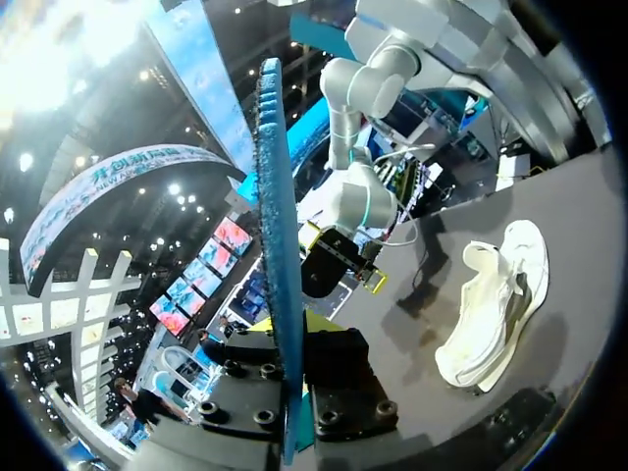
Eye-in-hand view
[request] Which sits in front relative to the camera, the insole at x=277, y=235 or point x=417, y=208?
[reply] the insole at x=277, y=235
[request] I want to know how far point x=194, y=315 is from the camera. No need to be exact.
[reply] around 5.7 m
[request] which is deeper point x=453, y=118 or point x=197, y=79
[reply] point x=197, y=79
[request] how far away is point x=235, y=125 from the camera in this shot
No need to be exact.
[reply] around 4.8 m
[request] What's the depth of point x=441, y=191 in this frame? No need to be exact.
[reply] around 2.3 m
